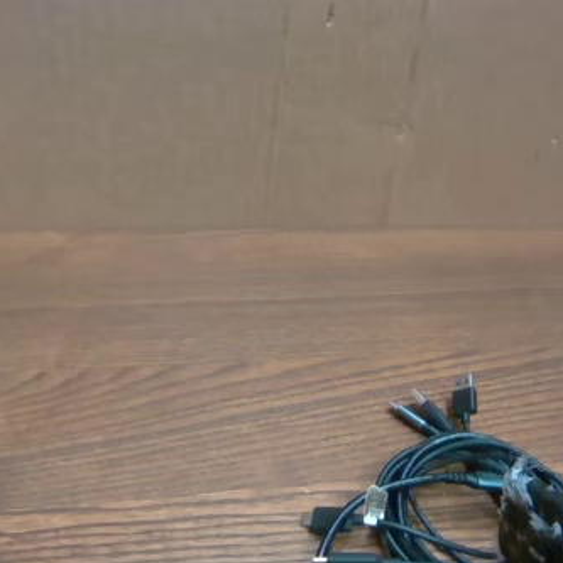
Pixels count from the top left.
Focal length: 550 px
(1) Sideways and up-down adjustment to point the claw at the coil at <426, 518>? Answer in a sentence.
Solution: Depth aside, aligning with the coil at <426, 518> needs a move of 3.9 inches right and 6.2 inches down.
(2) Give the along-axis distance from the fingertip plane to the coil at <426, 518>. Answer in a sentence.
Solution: To be level with the coil at <426, 518>, the gripper must still advance 5.5 inches.
